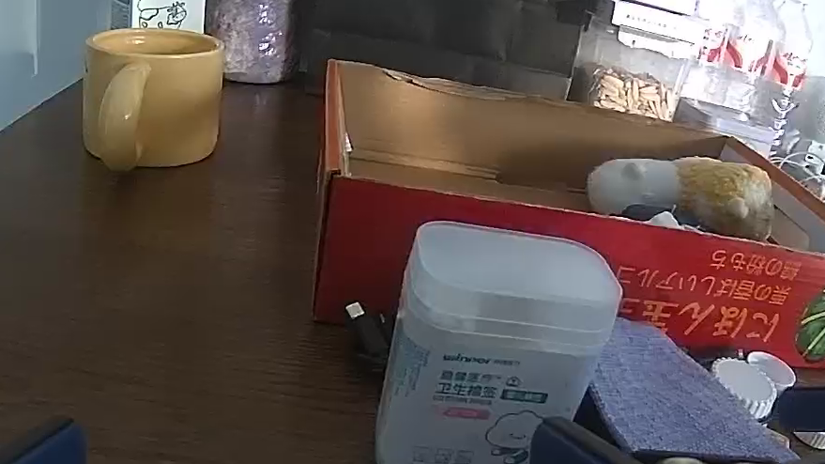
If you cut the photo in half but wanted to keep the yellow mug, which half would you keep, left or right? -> Left
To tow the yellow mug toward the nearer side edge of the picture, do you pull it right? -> No
